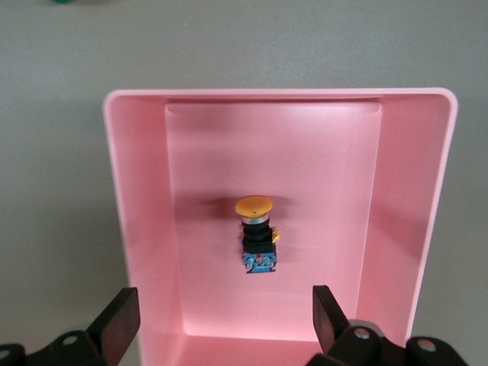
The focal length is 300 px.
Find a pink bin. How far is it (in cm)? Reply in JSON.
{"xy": [348, 162], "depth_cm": 30.6}
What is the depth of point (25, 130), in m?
0.32
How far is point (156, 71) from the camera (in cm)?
29.2
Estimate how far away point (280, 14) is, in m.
0.27
